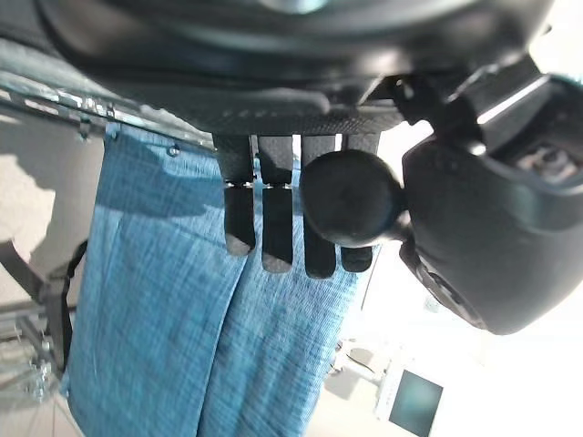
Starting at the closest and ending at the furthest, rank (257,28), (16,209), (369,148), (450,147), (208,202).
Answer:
1. (257,28)
2. (450,147)
3. (369,148)
4. (208,202)
5. (16,209)

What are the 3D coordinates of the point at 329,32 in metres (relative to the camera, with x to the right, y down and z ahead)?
(0.004, -0.032, 0.044)

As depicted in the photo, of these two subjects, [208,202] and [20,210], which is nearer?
[208,202]

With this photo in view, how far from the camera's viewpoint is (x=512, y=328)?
0.070m

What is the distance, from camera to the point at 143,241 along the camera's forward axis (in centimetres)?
37.1

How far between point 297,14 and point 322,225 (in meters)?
0.055

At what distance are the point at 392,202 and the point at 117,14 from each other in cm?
7.0

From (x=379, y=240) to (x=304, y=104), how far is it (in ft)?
0.147

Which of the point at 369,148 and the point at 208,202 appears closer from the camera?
the point at 369,148

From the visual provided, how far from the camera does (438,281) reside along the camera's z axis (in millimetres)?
81

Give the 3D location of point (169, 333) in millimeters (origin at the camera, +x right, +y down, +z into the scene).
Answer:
(-166, 129, 340)

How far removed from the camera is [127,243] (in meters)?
0.384

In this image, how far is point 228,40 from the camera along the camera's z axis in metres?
0.043

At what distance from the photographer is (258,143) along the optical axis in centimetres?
12.5

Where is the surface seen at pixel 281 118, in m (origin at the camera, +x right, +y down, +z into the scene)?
(-0.006, -0.030, 0.076)

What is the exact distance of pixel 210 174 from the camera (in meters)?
0.346

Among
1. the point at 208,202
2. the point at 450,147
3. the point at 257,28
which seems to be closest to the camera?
the point at 257,28

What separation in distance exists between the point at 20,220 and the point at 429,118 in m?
0.822

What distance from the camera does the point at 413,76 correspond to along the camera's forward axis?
0.060 metres

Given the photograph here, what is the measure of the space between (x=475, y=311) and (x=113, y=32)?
0.097 meters

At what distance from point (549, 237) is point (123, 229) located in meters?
0.451

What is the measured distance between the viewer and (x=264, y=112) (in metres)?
0.070

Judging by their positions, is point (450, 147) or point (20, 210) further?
point (20, 210)
